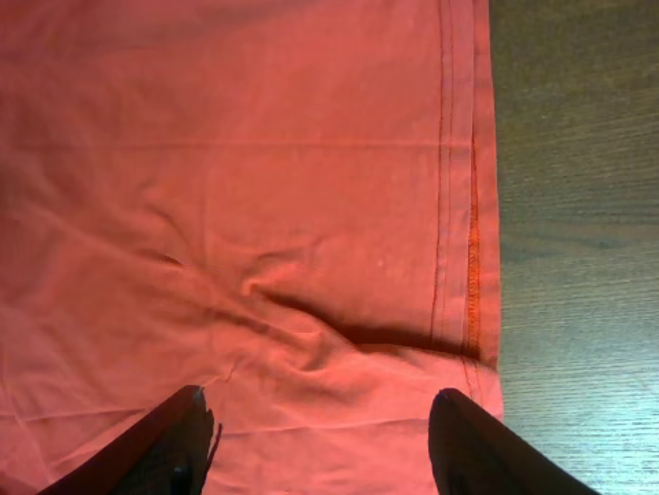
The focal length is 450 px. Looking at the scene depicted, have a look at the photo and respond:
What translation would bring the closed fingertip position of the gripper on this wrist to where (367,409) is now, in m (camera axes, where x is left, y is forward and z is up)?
(-0.027, 0.196, -0.071)

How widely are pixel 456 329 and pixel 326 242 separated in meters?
0.098

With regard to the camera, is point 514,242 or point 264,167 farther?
point 264,167

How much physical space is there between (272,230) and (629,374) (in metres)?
0.234

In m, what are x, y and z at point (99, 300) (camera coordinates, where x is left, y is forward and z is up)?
(0.170, 0.323, -0.039)

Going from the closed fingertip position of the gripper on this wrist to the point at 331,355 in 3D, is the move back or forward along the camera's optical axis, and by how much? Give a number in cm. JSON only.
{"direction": "forward", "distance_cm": 19.0}

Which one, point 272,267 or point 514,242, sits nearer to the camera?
point 514,242

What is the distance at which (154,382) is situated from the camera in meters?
0.320

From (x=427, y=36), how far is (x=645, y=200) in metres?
0.158

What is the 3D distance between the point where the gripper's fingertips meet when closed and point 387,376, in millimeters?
195

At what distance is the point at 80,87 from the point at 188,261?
0.488 ft

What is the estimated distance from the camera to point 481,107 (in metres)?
0.267

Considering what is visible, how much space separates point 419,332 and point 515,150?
0.124 m

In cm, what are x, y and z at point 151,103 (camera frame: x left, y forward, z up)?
(12.3, 30.4, 10.0)

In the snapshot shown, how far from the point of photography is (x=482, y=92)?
0.873 ft

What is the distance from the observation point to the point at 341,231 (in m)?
0.288

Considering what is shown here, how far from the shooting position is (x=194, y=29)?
0.965ft

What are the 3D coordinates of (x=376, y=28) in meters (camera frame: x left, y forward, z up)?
(-0.029, 0.273, 0.135)

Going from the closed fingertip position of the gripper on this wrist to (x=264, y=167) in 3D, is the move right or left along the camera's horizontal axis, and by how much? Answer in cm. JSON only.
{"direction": "left", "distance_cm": 4.1}

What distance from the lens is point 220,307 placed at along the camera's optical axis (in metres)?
0.305

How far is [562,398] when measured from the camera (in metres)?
0.274

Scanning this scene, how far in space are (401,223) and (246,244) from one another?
0.104m

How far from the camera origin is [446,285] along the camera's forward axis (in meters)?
0.278

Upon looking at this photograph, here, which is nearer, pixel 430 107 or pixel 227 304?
pixel 430 107

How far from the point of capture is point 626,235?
10.23 inches
